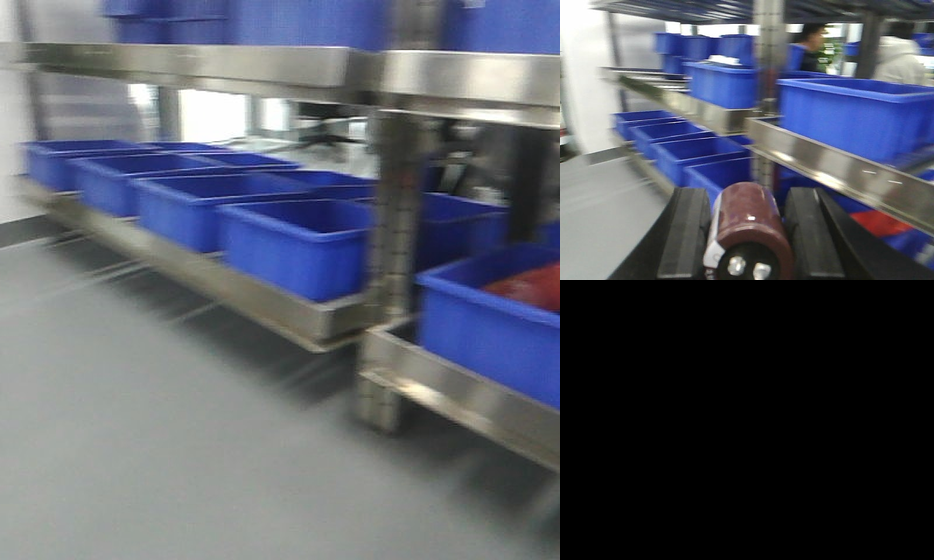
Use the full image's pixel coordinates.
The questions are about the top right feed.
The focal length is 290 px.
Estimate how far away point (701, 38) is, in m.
1.96
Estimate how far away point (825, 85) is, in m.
0.73
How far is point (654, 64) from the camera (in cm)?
262.5
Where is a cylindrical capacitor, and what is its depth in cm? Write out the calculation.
Position in the image: (750, 224)
Opposite edges: (709, 230), (784, 230)
Size in pixels = 784 - 709 = 75 px
Real size: about 2.5 cm
Depth = focal length * real size / size in pixels = 290 * 2.5 / 75 = 9.7 cm
